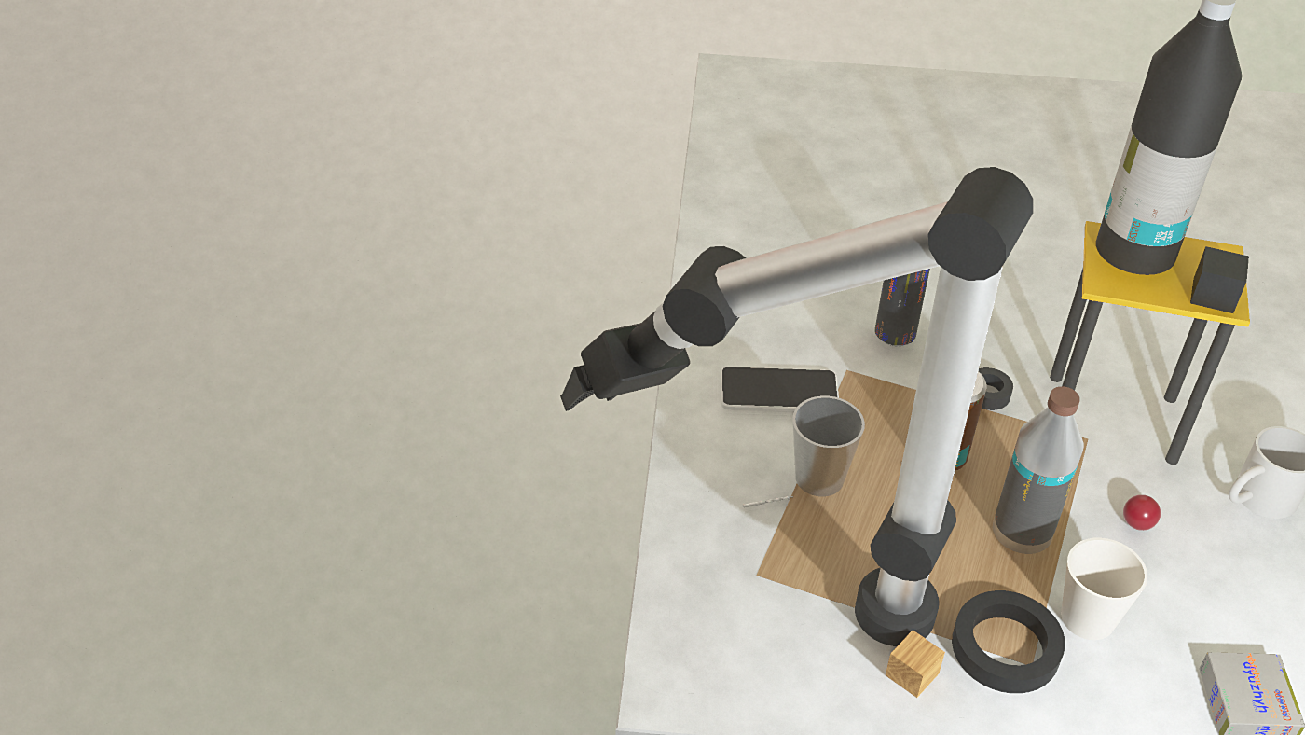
Looking through the camera, the phone near (774, 387) is about 1.7 m away.
The cup near (1103, 577) lies at roughly 1.5 m from the camera.
The camera is separated from point (129, 162) by 3.5 m.
The Euclidean distance from the phone near (774, 387) to the mug near (1269, 479) measures 0.6 m.
